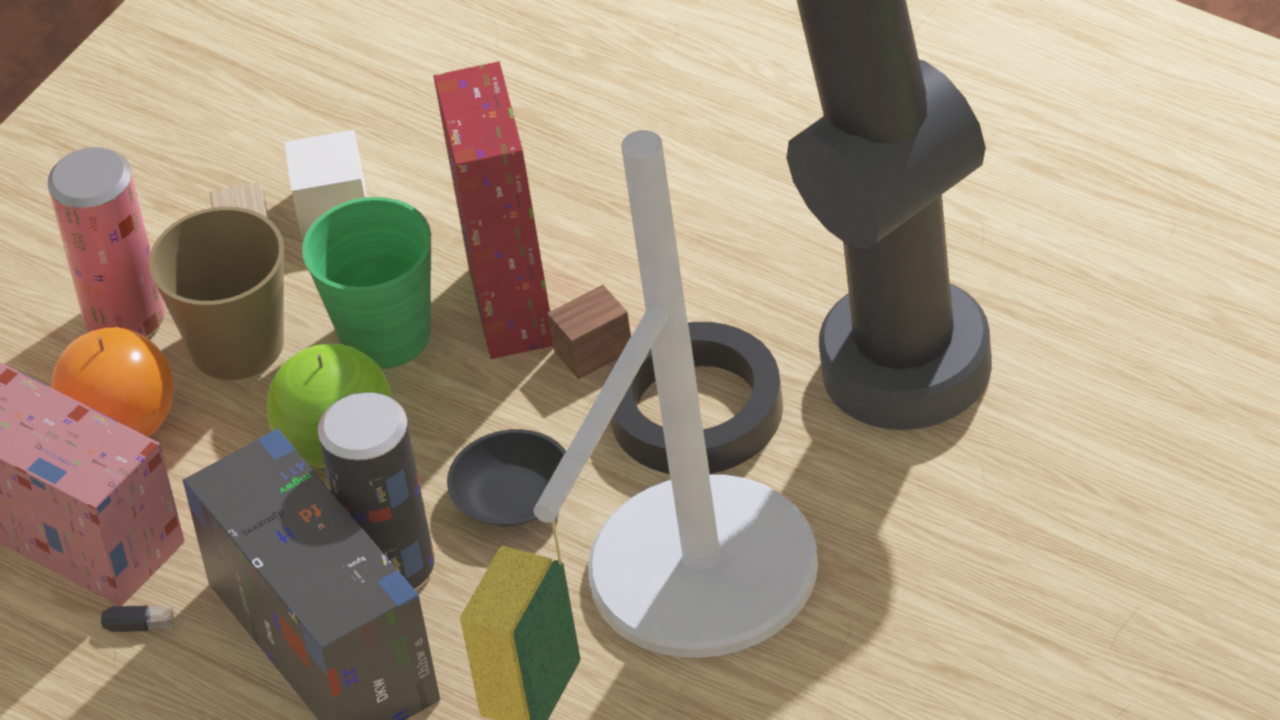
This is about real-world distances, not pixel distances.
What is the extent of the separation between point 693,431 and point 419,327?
0.296 m

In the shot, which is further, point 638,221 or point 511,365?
point 511,365

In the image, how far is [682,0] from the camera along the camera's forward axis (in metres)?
3.515

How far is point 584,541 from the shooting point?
319.5 cm

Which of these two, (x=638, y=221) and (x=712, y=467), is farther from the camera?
(x=712, y=467)

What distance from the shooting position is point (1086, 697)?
10.077ft

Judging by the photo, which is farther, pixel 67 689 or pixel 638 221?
pixel 67 689

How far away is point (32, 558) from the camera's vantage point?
10.593 ft

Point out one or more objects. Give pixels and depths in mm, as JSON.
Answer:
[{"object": "block", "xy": [589, 331], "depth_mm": 3266}]

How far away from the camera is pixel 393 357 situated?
3303 mm

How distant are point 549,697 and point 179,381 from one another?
1.549ft

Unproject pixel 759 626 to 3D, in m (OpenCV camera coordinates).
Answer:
(0.071, 0.159, 3.117)

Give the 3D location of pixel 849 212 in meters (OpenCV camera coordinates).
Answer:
(0.124, -0.087, 3.105)

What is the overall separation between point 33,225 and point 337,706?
515 millimetres

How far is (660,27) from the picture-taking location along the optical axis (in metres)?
3.500

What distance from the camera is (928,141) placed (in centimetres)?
309.2

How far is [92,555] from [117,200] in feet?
0.767

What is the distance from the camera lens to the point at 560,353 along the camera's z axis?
3296 mm
